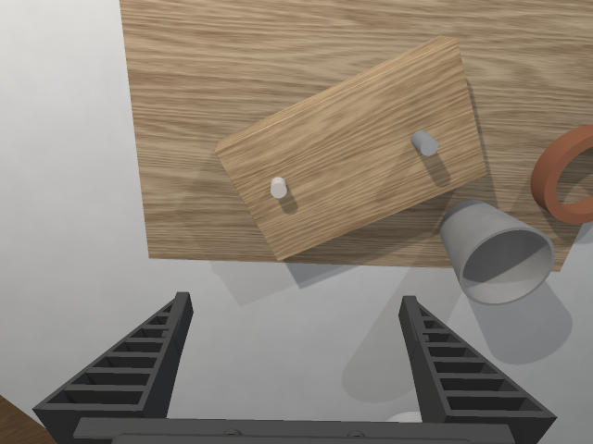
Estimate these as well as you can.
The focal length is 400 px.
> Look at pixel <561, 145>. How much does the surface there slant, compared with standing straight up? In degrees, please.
0
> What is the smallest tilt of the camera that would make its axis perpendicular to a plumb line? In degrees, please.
61
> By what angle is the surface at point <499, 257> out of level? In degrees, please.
81
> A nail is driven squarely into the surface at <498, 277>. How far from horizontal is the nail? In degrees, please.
9
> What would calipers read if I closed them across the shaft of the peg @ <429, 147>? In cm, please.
1.5
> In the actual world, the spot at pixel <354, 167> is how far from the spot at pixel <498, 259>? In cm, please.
19.4
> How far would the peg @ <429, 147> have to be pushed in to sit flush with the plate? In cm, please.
2.5
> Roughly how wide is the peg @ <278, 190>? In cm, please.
1.4
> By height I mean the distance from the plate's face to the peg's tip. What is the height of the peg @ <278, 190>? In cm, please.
1.4
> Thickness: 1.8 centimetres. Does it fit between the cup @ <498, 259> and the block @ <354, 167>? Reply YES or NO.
YES
